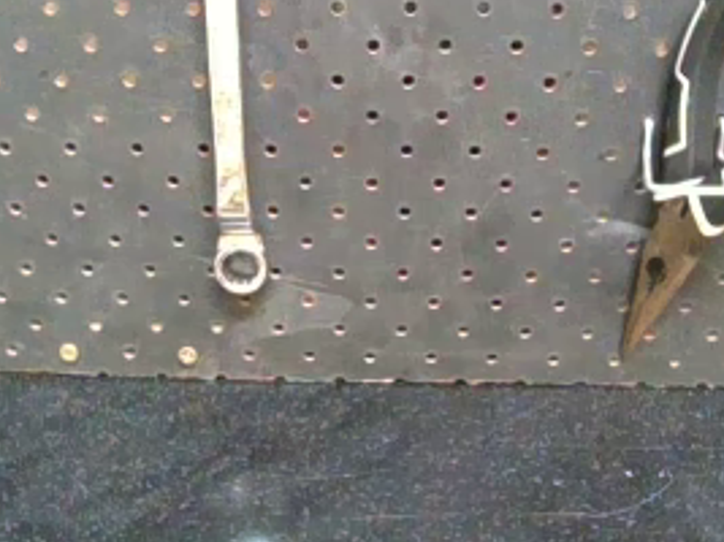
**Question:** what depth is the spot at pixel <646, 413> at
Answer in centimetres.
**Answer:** I'd estimate 36.7 cm.

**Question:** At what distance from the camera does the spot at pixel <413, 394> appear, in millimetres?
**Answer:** It's roughly 378 mm from the lens.

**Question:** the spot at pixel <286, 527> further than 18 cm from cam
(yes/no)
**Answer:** Yes.

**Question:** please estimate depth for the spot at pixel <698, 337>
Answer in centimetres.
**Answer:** The depth is 37.2 cm.

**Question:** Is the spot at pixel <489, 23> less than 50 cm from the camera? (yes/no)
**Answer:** Yes.

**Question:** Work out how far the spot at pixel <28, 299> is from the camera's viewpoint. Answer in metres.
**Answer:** Depth: 0.372 m.

